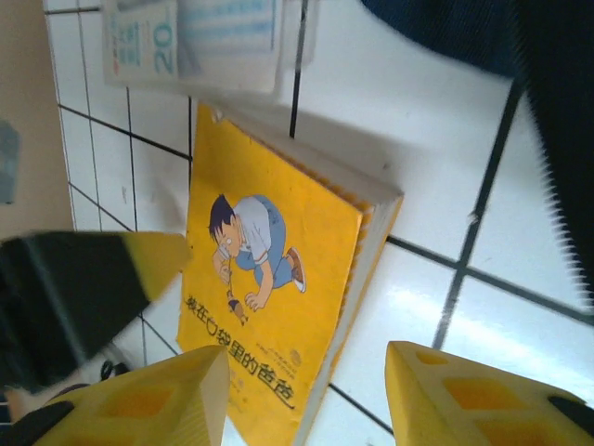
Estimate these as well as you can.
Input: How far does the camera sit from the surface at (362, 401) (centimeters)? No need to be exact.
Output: 20 cm.
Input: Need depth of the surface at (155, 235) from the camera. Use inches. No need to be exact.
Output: 7 in.
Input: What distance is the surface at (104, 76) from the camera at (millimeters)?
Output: 340 mm.
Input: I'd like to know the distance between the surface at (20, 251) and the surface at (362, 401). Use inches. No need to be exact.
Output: 7 in.
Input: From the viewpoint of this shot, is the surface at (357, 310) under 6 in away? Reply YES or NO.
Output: NO.
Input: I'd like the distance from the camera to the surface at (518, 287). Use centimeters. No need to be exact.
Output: 13 cm.
